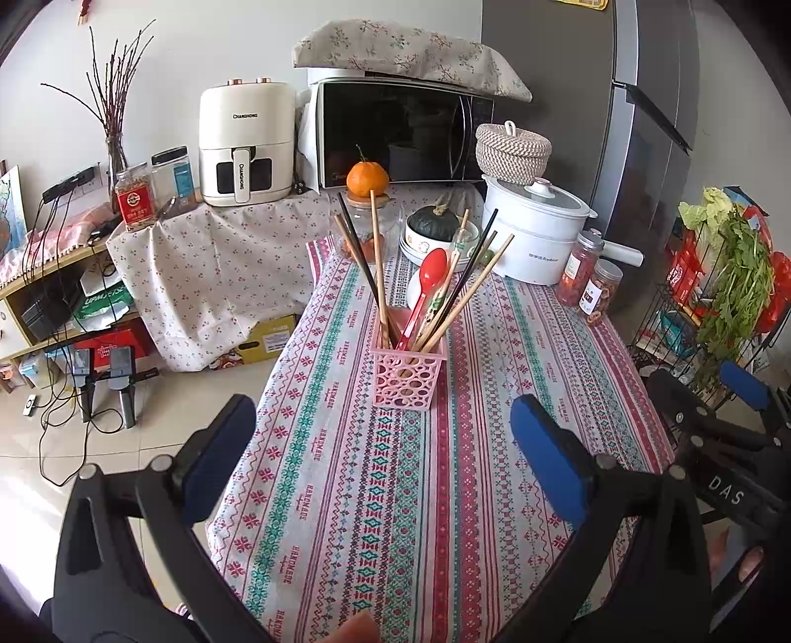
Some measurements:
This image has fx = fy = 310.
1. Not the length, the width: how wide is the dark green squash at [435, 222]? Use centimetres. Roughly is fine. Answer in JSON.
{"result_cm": 9}
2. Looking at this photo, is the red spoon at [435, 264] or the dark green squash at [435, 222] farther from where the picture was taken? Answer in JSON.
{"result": "dark green squash"}
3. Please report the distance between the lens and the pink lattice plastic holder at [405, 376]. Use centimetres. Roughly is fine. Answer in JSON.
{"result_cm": 31}
